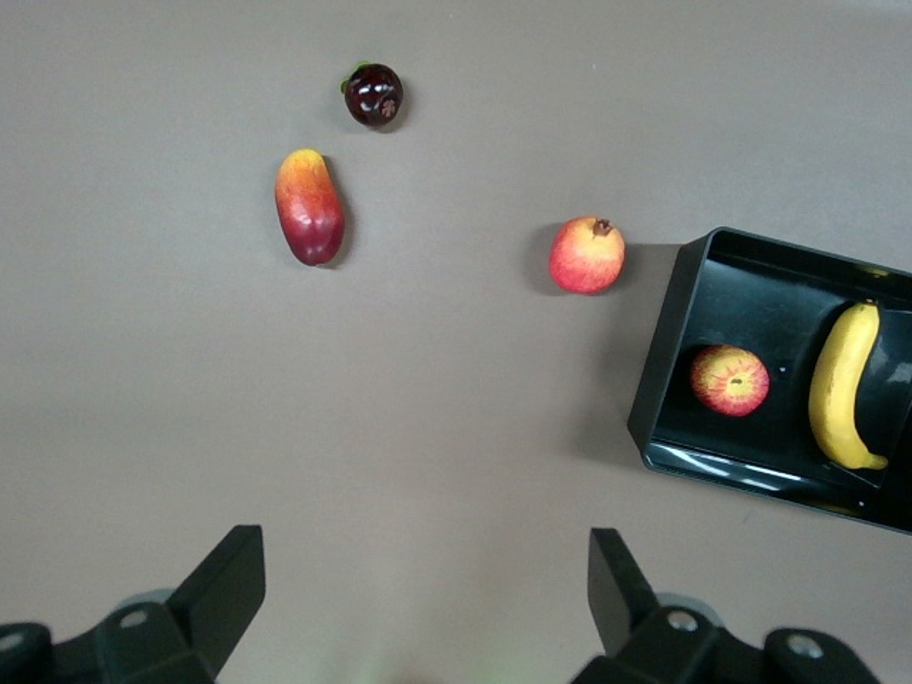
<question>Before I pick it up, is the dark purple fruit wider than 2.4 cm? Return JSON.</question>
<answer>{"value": true}</answer>
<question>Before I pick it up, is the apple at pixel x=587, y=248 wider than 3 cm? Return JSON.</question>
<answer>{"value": true}</answer>
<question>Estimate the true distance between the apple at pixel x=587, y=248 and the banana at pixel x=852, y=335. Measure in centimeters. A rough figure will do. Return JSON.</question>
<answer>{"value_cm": 31}</answer>
